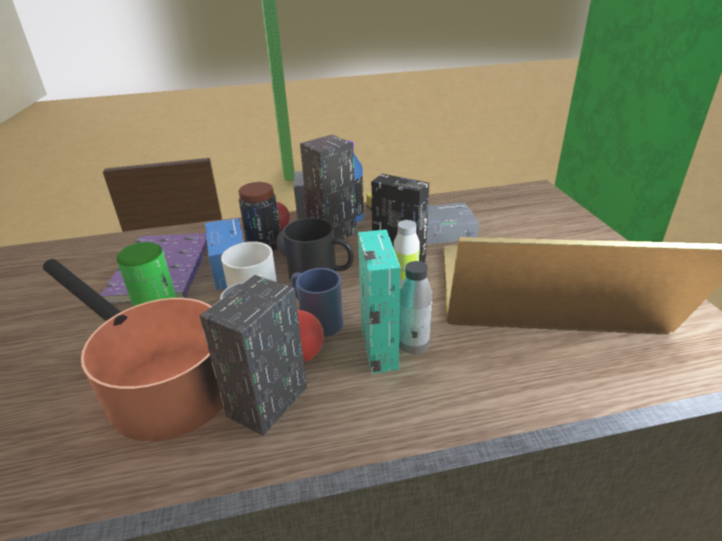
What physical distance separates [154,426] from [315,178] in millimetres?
517

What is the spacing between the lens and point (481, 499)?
0.454m

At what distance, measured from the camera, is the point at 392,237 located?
0.889 meters

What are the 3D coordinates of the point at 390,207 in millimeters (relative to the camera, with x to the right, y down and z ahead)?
(50, -107, 859)

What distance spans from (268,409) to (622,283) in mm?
478

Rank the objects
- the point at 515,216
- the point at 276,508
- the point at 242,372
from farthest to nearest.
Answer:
the point at 515,216 > the point at 242,372 > the point at 276,508

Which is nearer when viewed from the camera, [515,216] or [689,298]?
[689,298]

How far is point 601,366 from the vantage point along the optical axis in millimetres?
699

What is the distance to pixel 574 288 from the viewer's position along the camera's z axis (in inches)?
26.33

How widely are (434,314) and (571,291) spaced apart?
0.215 metres

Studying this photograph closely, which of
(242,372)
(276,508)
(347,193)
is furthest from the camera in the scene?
(347,193)

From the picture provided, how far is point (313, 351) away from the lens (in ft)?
2.281

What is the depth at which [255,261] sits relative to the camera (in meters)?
0.837

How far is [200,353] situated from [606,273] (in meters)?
0.569

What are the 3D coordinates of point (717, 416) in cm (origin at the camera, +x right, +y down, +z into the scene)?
(32.9, 13.5, 46.4)

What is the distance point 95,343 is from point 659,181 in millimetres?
1616

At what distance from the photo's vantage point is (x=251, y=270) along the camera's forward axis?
2.493 feet

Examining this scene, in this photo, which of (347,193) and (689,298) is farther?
(347,193)

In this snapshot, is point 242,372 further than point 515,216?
No

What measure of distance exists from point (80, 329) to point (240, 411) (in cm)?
36.1

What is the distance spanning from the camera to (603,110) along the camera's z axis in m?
1.689

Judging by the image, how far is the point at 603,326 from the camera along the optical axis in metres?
0.747

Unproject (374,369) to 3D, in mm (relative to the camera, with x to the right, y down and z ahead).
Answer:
(18, 137, 695)
